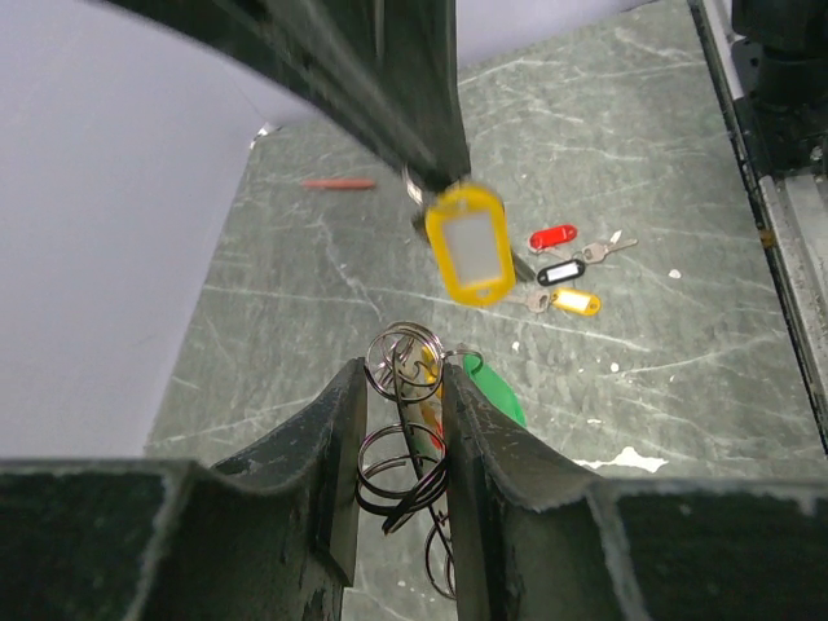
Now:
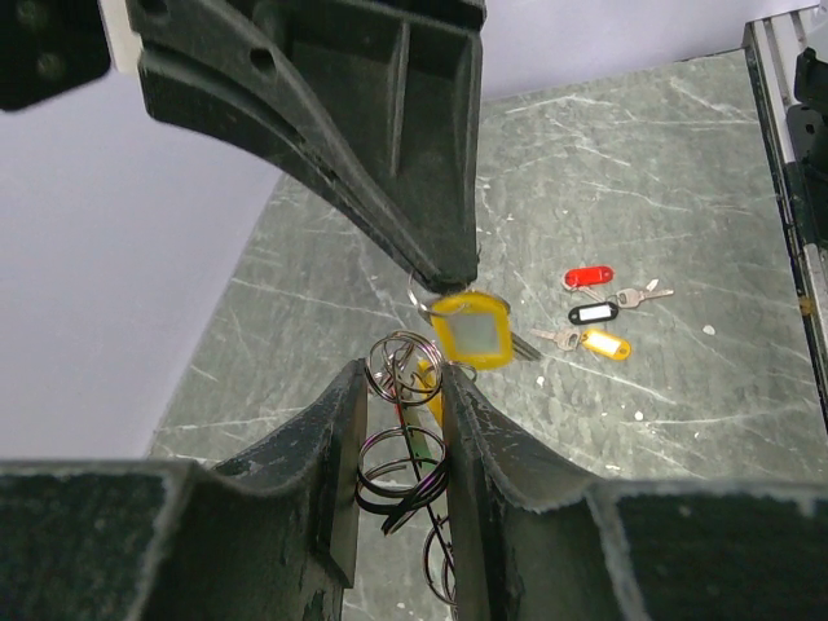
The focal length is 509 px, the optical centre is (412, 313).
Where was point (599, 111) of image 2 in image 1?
[548, 72]
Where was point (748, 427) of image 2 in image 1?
[721, 364]
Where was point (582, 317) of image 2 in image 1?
[551, 278]
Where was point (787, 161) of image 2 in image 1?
[735, 97]
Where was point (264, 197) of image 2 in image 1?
[228, 200]
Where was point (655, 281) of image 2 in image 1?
[618, 233]
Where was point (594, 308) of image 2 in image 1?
[561, 267]
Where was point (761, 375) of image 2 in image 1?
[729, 312]
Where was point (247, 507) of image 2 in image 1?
on the gripper
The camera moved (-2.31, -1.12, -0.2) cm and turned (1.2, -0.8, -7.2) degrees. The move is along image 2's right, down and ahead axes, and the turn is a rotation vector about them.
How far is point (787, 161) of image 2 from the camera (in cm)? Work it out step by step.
Match in image 1: (735, 97)
Lens distortion: small
Without the rotation = (735, 97) rotated by (-1.2, 0.8, 7.2) degrees = (766, 150)
Shift in x = 766 − 787 = -21 px
Pixels from centre = 766 − 412 = 354 px
Depth = (focal length × move right − pixels from centre × move ahead) / shift = (509 × (-2.31) − 354 × (-0.2)) / (-21) = (-1175.79 − (-70.8)) / (-21) = -1104.99 / (-21) = 52.6 cm
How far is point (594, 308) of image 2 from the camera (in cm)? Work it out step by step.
Match in image 1: (561, 267)
Lens distortion: small
Without the rotation = (561, 267) rotated by (-1.2, 0.8, 7.2) degrees = (572, 297)
Shift in x = 572 − 594 = -22 px
Pixels from centre = 572 − 412 = 160 px
Depth = (focal length × move right − pixels from centre × move ahead) / shift = (509 × (-2.31) − 160 × (-0.2)) / (-22) = (-1175.79 − (-32)) / (-22) = -1143.79 / (-22) = 52.0 cm
